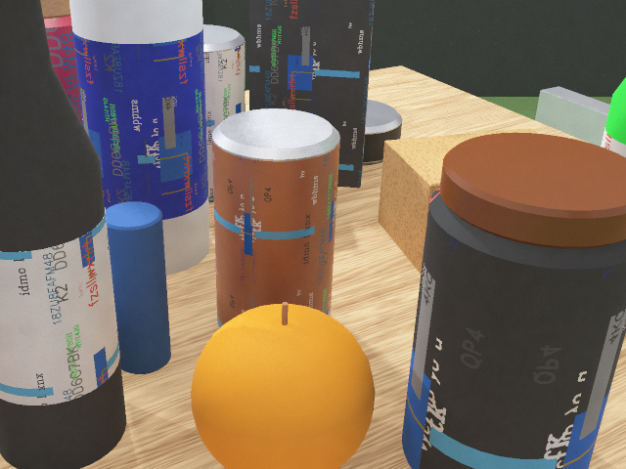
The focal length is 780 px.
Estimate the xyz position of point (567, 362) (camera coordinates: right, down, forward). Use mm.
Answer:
(94, 48, 290)

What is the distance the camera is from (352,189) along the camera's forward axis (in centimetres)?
62.7

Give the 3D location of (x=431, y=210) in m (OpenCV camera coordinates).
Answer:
(0.046, -0.009, 0.306)

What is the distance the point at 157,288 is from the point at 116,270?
23 millimetres

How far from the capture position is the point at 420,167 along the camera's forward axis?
0.505 metres

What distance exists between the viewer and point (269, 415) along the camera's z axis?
0.306m

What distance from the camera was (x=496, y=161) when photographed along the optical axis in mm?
301

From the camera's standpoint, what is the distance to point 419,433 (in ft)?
1.111

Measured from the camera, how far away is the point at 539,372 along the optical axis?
291 millimetres

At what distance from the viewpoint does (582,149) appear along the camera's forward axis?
0.316 meters

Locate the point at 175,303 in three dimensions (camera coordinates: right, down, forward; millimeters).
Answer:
(-84, 42, 473)

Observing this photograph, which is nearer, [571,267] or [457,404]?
[571,267]

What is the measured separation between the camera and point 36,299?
30.5 cm

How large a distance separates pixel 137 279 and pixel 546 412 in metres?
0.200

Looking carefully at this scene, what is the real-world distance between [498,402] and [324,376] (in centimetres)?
6.8

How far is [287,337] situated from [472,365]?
0.247ft

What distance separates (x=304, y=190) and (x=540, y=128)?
45.0 cm

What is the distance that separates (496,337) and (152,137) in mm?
251

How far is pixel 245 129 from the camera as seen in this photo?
1.299ft
